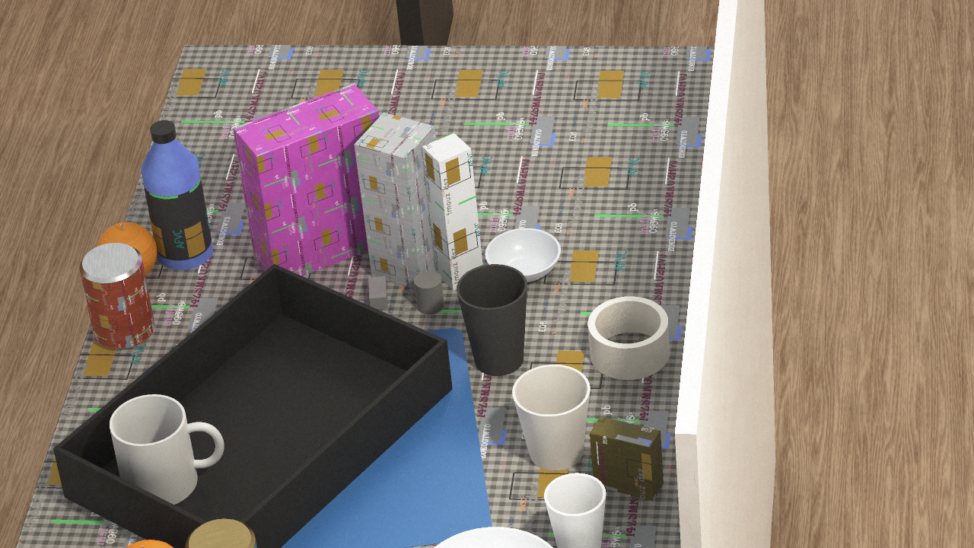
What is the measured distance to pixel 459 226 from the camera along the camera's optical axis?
3571 millimetres

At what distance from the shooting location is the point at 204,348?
350.4 cm

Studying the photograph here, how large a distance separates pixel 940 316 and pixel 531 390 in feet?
4.787

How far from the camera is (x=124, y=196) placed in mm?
5073

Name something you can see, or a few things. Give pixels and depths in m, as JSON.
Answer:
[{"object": "can", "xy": [117, 295], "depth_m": 3.530}, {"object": "block", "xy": [378, 292], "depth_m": 3.604}]

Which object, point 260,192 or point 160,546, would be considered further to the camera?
point 260,192

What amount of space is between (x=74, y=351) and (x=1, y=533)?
41.2cm

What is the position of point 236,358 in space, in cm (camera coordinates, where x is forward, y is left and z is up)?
(355.3, 29.5, -9.9)

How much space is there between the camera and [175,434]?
3314 mm

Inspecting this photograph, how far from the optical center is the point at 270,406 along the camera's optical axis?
348.1 cm

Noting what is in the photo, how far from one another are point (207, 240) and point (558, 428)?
605mm

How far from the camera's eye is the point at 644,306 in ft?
11.501

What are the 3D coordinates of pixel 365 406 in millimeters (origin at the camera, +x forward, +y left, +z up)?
(3469, 140, -152)

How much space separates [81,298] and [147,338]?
130.5 centimetres

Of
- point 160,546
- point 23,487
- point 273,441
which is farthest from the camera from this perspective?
point 23,487

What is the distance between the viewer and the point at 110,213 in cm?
504.0

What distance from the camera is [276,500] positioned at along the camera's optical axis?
3.265 metres

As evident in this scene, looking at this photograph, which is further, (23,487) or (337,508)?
(23,487)
